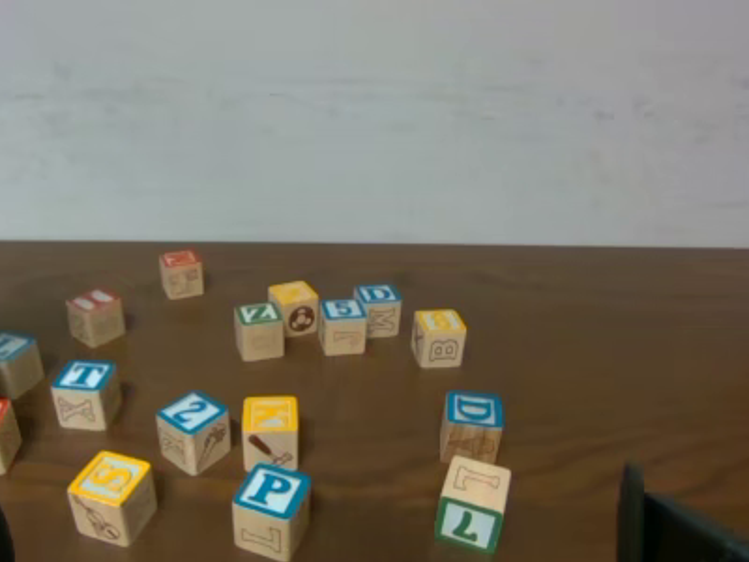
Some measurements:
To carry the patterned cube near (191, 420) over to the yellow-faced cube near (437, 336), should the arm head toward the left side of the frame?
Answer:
no
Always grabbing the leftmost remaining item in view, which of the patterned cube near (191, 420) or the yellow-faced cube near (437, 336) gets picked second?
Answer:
the yellow-faced cube
